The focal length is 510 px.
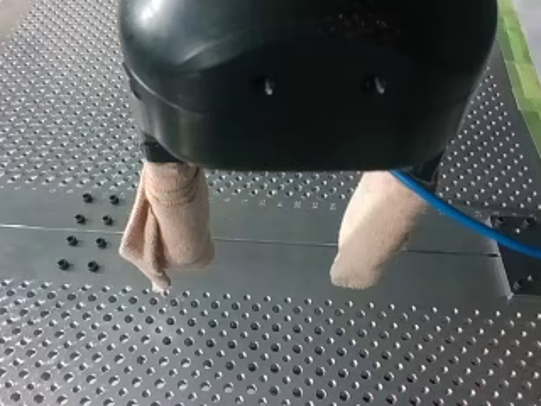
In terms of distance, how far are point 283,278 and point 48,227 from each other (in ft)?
0.847

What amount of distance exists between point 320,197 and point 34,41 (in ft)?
1.659

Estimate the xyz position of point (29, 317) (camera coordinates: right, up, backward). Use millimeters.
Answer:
(-227, -108, -475)

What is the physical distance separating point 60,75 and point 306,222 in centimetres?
41.9

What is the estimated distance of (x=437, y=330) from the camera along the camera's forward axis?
1.592ft

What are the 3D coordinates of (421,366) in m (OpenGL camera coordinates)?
(0.135, -0.146, -0.461)

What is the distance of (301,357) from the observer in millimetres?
461

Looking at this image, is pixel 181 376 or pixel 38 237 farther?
pixel 38 237

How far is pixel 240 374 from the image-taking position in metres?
0.447

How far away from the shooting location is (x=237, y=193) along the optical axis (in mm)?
586

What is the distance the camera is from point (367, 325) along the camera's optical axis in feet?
1.590

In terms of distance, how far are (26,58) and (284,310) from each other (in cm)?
54.2

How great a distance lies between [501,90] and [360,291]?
15.60 inches

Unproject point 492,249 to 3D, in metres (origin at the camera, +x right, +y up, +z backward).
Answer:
(0.233, -0.049, -0.549)

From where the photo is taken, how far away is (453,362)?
0.465 meters

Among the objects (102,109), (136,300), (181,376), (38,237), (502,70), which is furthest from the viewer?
(502,70)

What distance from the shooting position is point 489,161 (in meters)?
0.635

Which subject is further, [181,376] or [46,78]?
[46,78]

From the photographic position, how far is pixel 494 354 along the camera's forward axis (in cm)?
47.1

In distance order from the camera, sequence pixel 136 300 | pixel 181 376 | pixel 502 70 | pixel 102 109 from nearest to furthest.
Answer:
pixel 181 376 → pixel 136 300 → pixel 102 109 → pixel 502 70

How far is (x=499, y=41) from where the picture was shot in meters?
0.806

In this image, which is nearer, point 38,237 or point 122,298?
point 122,298

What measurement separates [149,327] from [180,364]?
48mm
